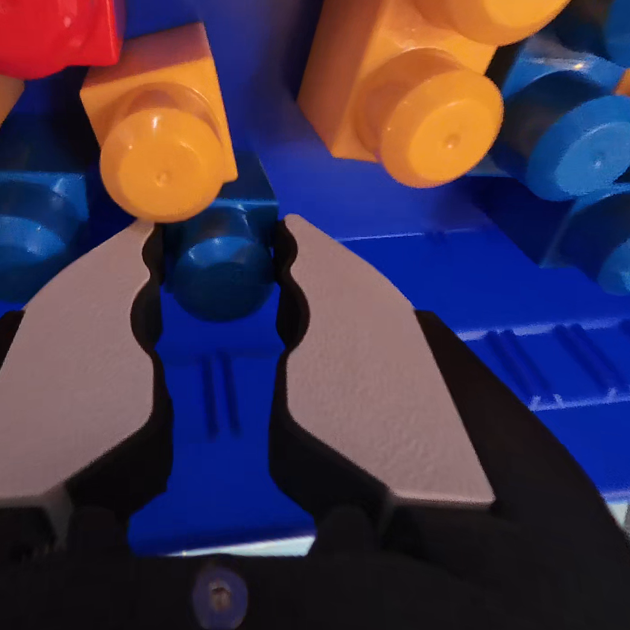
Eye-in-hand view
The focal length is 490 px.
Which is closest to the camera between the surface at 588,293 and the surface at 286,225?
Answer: The surface at 286,225
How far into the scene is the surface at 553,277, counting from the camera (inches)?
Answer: About 7.7in
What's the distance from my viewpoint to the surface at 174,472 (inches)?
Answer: About 5.1in
